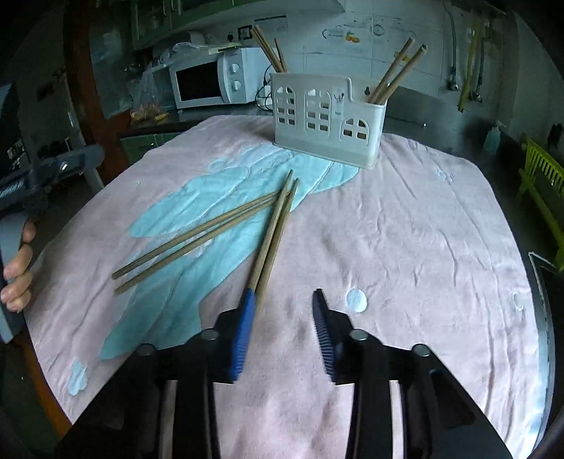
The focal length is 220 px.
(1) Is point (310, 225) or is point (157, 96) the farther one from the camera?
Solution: point (157, 96)
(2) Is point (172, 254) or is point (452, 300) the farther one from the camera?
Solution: point (172, 254)
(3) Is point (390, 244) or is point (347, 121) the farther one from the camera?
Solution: point (347, 121)
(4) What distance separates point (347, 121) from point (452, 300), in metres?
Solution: about 0.276 m
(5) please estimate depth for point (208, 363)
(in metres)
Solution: about 0.062 m
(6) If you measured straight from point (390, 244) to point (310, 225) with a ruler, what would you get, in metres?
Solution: about 0.090 m
